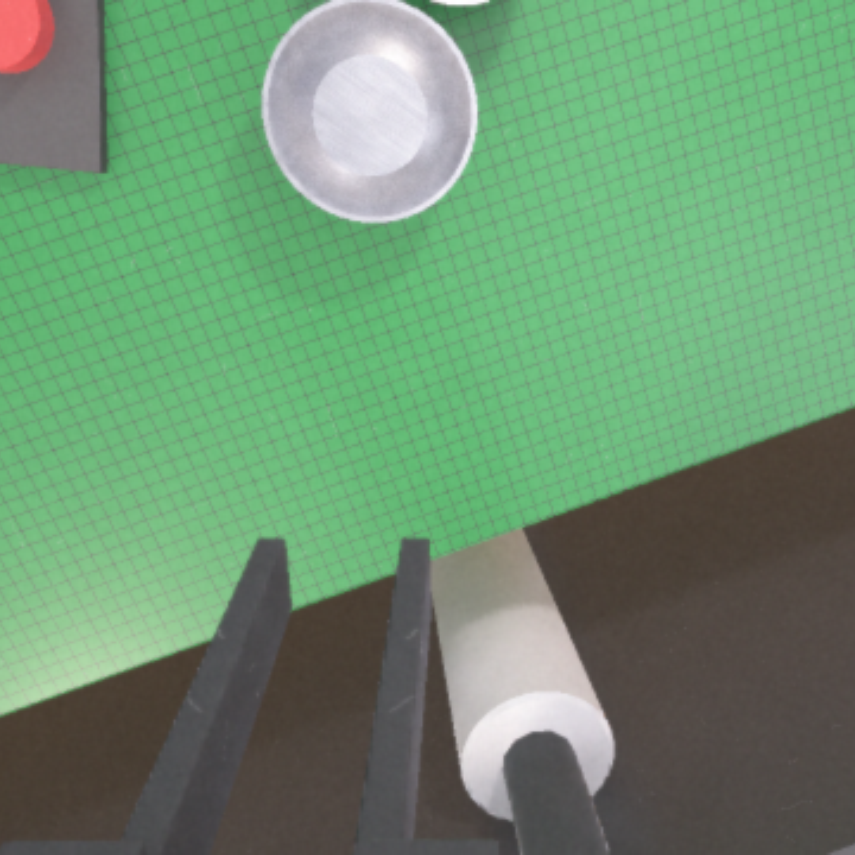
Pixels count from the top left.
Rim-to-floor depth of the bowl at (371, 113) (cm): 3 cm
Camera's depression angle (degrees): 72 degrees
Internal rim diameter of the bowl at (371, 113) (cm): 9 cm
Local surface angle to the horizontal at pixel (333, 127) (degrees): 0 degrees
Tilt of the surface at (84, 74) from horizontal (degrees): 0 degrees
